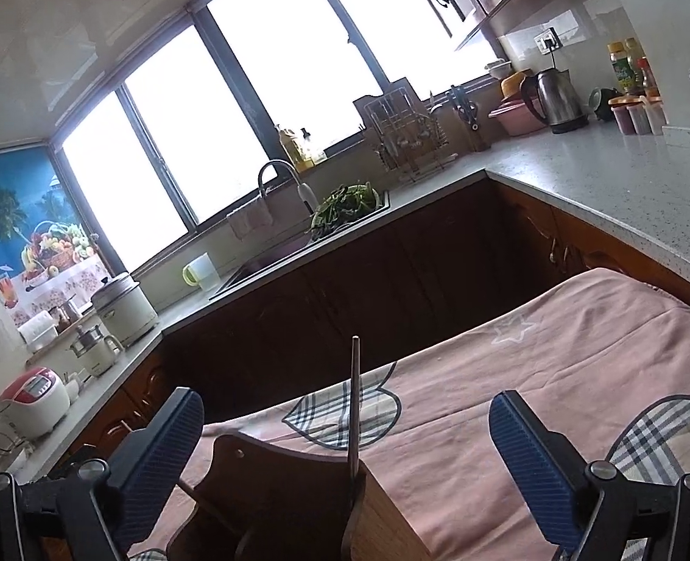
> Point <315, 240> or point <244, 194>, farther from camera? Answer in a sentence.
Point <244, 194> is more distant.
> Is point <338, 242> farther from the camera than point <66, 92>, or is it the other way around? Answer in a sentence.
The farther one is point <66, 92>.
> Which is further off, point <457, 468> or point <454, 182>? Answer in a sentence.
That's point <454, 182>.
> From this vantage point, how far off is point <168, 74>? I need it in feet. Answer in a sentence.
Its depth is about 5.9ft.
